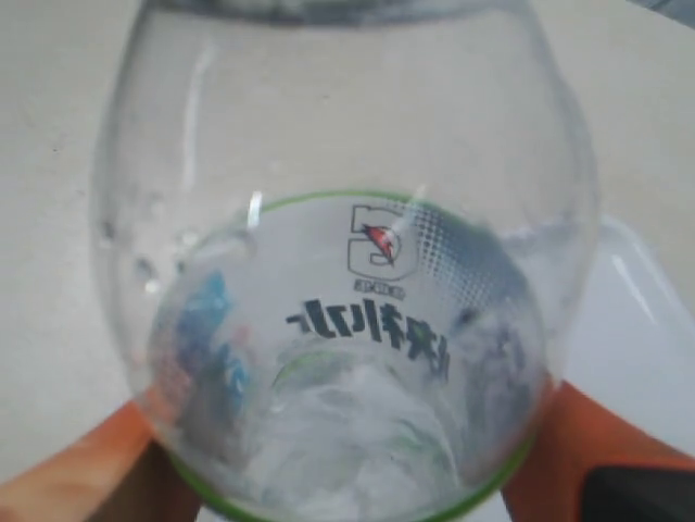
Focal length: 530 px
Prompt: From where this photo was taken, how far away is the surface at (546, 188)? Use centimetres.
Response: 33.9 cm.

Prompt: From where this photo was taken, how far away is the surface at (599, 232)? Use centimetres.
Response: 31.4 cm.

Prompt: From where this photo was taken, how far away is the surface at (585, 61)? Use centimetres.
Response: 40.6 cm.

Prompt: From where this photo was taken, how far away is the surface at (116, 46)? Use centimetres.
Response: 47.9 cm.

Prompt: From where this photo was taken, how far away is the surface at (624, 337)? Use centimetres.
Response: 28.0 cm.

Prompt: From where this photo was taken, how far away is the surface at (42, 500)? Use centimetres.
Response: 6.5 cm.

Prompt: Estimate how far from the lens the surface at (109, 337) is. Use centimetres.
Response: 31.1 cm.

